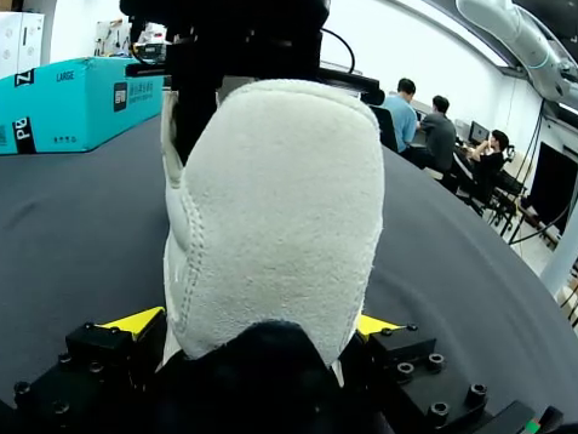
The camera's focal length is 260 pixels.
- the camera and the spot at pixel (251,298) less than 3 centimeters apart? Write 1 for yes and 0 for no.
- 0
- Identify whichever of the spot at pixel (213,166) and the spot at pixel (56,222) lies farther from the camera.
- the spot at pixel (56,222)
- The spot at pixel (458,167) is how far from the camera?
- 271.3 centimeters
